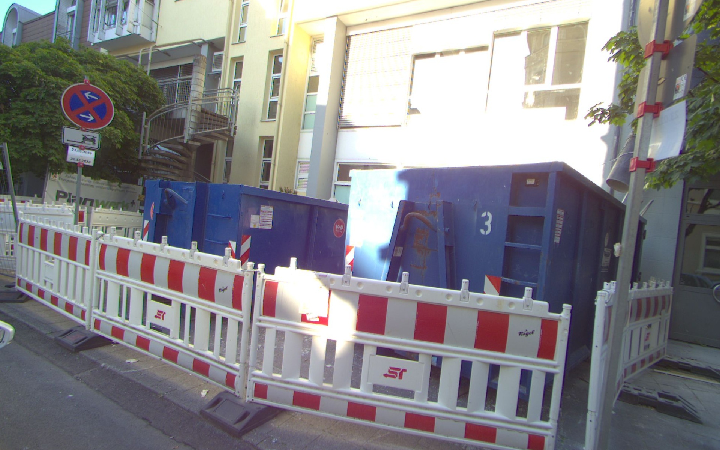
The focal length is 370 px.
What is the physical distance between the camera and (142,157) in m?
10.2

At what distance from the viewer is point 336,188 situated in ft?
40.4

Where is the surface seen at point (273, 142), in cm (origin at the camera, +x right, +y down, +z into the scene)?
(-321, -323, 1343)

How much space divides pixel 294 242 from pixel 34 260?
10.6 ft

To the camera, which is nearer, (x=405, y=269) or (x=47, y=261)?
(x=405, y=269)

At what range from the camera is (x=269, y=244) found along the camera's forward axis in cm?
490

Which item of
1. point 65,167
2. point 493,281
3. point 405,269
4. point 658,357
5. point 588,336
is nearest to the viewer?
point 493,281

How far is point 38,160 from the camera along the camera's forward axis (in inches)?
413

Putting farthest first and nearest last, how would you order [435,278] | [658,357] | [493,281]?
1. [658,357]
2. [435,278]
3. [493,281]

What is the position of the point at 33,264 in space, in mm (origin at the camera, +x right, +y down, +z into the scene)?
(-4123, 353, 4653)

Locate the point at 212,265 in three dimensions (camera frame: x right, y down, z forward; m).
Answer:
(-1.89, 0.37, 4.70)

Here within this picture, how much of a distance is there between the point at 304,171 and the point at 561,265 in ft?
34.6

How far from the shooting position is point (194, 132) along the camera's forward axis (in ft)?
35.6

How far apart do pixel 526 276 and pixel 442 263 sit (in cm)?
73

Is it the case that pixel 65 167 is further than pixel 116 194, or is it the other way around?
pixel 116 194

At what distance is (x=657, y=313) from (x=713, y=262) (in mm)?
3617

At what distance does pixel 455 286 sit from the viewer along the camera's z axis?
11.6 ft

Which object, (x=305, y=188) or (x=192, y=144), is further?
(x=305, y=188)

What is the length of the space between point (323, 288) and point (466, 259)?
113 inches

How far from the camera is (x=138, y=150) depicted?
11633mm

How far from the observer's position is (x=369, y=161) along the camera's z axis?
1162 cm

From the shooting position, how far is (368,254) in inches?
171

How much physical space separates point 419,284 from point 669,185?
3.61 meters
